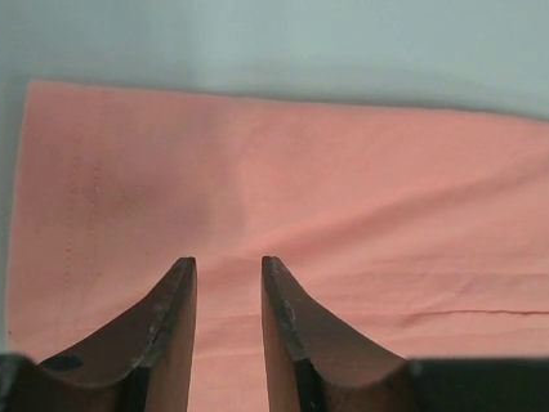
**Question:** Depth estimate for the surface at [218, 156], please.
**Answer:** 18.7 centimetres

**Question:** How far away from the viewer does the surface at [156, 28] sit?
**Answer:** 17.9 centimetres

**Question:** Is the gap between the camera and the surface at [422, 273] smaller than 10 centimetres?
**Answer:** no

**Question:** Compute the depth of the surface at [246, 151] in camera coordinates.
**Answer:** 19.1 centimetres

**Question:** I'd like the distance from the camera to the surface at [384, 205].
**Answer:** 21.5 centimetres

**Question:** what is distance between the surface at [384, 205] and the surface at [67, 310]
**Answer:** 13.2 centimetres

**Question:** Give me the depth of the surface at [393, 377].
**Answer:** 4.1 centimetres

